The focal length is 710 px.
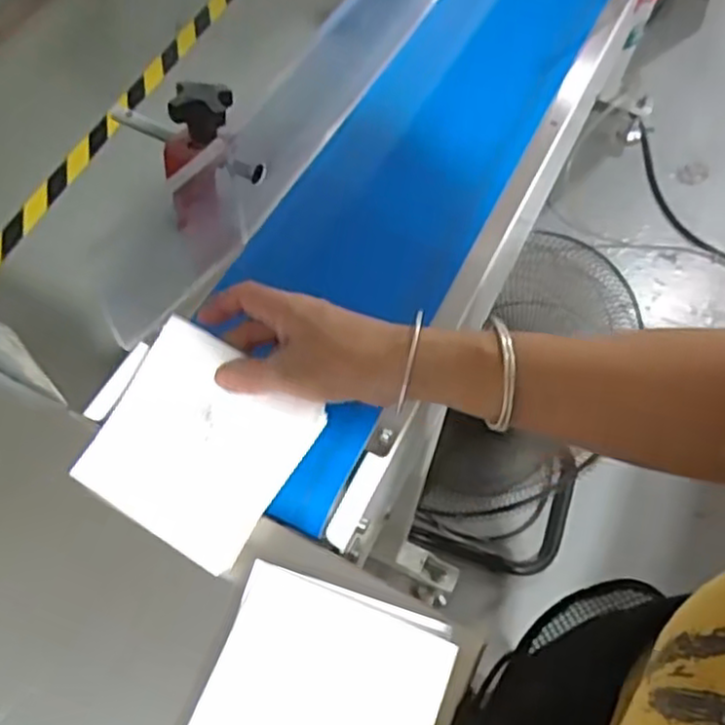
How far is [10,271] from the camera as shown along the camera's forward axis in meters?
1.515

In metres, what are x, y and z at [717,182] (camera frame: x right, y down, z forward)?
(0.873, -0.442, 1.751)

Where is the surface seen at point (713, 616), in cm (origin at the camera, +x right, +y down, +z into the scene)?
(11.1, 8.0, 22.6)

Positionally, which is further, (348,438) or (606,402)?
(348,438)

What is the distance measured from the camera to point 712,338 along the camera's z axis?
1.177 ft

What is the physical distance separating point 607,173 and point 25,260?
53.68 inches

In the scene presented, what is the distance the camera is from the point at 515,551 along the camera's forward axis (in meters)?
1.333

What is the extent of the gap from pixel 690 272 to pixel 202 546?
1469mm

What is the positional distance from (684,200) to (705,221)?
87 mm

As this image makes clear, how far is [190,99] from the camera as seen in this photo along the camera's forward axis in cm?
48.3

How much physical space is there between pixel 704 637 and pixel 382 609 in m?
0.193

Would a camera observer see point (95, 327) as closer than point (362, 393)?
No

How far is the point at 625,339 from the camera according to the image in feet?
1.238

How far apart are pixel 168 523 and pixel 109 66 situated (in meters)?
2.081

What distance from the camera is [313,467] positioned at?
1.510 ft

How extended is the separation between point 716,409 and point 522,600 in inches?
38.70

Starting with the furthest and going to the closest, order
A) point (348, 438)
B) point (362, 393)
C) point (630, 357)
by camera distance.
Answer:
point (348, 438) → point (362, 393) → point (630, 357)

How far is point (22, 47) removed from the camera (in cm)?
198.8

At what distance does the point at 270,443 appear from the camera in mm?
452

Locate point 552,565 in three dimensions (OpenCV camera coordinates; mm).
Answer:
(336, 360, 1264)

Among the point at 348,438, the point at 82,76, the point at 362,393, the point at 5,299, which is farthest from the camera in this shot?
the point at 82,76

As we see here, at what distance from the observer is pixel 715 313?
1.574 metres

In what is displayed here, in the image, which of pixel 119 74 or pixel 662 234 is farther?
pixel 119 74
